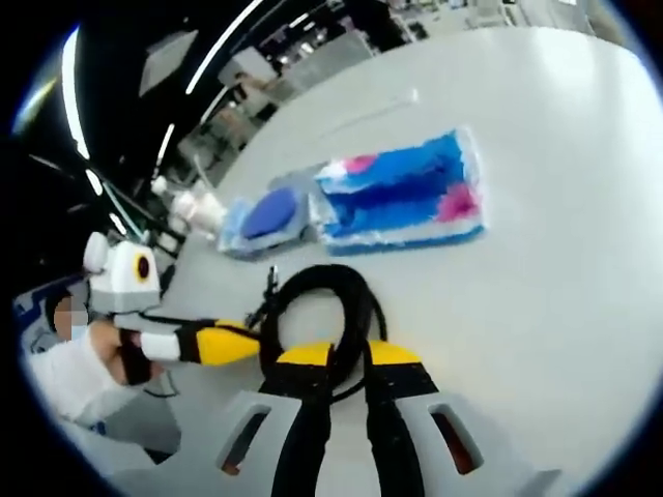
Q: From the viewpoint of this shot, is the surface at (176,339) under 0.2 ft away? Reply YES or NO.
A: NO
Q: between the surface at (225,168) and the surface at (240,93) which is further from camera
A: surface at (225,168)
Q: Estimate how far from the lens the surface at (275,148) is. (in feet)
A: 1.6
